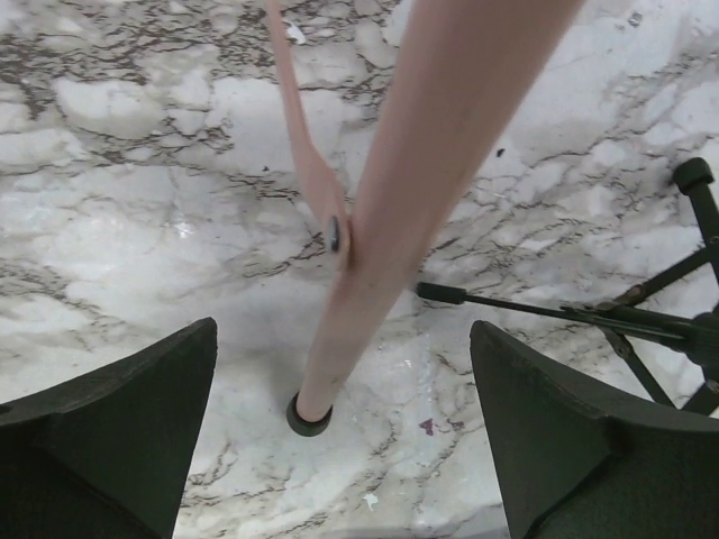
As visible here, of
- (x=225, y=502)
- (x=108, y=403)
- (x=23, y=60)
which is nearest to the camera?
(x=108, y=403)

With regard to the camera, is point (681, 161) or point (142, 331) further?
point (681, 161)

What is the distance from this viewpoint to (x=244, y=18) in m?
0.187

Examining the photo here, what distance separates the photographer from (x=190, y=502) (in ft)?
0.650

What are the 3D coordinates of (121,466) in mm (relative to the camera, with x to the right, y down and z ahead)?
(-50, 39, 90)

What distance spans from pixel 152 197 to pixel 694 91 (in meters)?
0.295

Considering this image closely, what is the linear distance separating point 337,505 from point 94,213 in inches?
6.84

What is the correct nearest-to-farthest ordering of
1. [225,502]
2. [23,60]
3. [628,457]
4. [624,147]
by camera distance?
[628,457] → [23,60] → [225,502] → [624,147]

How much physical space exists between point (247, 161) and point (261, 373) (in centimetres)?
9.5

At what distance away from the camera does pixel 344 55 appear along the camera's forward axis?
19.9 cm

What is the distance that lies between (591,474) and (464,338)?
15.5cm

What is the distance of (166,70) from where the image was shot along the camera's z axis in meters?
0.181

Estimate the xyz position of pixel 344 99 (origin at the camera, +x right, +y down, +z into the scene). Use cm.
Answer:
(-0.9, -8.0, 20.1)

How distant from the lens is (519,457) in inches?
4.10

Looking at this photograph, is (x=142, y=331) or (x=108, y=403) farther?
(x=142, y=331)

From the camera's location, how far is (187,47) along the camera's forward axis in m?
0.182

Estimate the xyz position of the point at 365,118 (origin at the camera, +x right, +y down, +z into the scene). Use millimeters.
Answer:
(1, -72, 204)

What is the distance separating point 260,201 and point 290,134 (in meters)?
0.033

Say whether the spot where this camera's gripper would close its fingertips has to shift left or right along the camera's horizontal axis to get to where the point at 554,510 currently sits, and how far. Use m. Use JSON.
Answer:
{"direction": "right", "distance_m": 0.044}

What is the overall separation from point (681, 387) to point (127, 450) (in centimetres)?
30.1

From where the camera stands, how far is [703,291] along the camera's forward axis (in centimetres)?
26.3

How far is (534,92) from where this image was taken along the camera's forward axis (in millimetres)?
224

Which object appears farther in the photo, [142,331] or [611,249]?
[611,249]

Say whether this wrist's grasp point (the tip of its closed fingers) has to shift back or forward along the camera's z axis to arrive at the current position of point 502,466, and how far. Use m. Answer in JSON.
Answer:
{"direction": "back", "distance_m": 0.033}

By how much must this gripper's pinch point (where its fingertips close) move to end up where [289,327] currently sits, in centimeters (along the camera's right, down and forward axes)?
(-2.7, 0.5, 5.4)

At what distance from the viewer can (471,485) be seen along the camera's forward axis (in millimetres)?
234

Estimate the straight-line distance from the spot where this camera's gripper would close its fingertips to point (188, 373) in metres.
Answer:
0.051
